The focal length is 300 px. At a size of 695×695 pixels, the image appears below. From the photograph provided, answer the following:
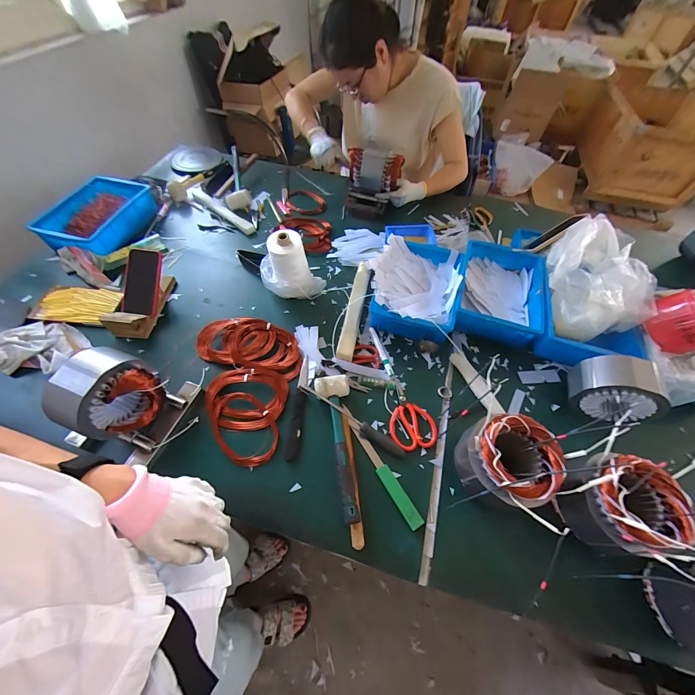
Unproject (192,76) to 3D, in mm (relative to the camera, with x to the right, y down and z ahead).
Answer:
(-645, -1124, 1260)

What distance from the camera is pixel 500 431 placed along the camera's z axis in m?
0.526

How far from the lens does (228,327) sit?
0.739m

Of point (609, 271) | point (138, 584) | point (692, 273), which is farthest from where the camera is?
point (692, 273)

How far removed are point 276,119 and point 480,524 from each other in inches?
75.33

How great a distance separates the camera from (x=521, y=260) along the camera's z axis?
2.725 ft

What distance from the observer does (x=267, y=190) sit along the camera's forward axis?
106.3 centimetres

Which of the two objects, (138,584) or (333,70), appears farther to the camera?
(333,70)

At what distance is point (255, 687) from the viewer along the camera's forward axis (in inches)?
36.27

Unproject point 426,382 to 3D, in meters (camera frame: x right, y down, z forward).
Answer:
(0.182, 0.082, 0.702)

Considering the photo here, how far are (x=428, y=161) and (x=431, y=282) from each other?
0.639 metres

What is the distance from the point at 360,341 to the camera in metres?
0.762

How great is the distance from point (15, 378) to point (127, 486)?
2.025 ft

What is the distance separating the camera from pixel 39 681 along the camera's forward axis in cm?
17.4

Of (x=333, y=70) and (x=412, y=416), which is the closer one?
(x=412, y=416)

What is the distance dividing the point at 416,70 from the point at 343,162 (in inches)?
13.68

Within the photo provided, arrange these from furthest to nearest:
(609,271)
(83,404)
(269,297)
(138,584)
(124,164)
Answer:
(124,164), (269,297), (609,271), (83,404), (138,584)

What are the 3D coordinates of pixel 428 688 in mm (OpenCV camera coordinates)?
(245, 1031, 920)

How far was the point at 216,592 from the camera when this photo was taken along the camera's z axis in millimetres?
407

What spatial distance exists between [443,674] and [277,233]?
140.8 centimetres

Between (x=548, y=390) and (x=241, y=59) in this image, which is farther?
(x=241, y=59)

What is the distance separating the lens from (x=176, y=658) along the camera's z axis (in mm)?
320

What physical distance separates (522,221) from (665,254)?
0.574 meters
